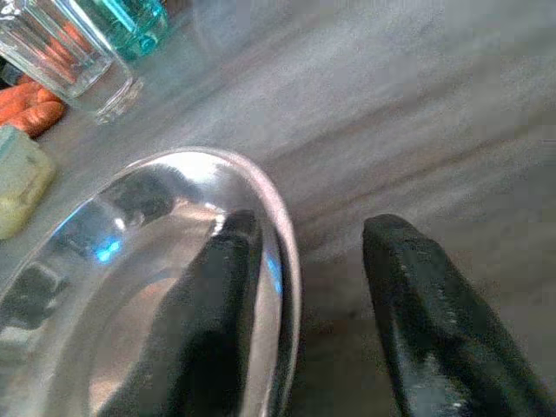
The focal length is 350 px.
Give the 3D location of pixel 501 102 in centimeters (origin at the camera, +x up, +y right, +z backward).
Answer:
(3.2, 6.9, -10.9)

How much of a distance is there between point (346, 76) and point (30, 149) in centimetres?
26.7

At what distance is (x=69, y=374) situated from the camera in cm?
16.4

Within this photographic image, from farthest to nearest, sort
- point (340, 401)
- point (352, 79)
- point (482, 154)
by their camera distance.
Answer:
point (352, 79) → point (482, 154) → point (340, 401)

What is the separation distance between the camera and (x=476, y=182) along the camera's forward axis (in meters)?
0.10

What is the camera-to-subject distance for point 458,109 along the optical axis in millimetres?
116

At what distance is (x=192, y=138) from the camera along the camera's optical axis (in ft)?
0.62

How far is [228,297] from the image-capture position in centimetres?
6.4

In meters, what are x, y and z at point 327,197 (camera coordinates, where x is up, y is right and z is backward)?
(0.003, 0.017, -0.125)

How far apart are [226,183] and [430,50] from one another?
9.8 centimetres

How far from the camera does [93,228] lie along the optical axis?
189 mm

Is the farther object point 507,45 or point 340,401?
point 507,45

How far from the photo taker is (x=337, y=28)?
0.18 m

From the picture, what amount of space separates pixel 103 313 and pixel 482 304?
0.561 ft

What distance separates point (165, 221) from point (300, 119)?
0.09 metres

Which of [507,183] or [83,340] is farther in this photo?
[83,340]

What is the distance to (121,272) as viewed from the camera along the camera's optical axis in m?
0.18

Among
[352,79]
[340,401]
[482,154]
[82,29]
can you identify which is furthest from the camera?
[82,29]

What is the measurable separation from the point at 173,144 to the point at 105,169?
6.8cm

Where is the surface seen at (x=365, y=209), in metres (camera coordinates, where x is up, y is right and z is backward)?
(-0.002, 0.027, -0.112)

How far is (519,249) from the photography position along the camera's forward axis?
8.0 centimetres

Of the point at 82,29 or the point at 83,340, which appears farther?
the point at 82,29

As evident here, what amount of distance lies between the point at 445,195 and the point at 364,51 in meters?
0.09
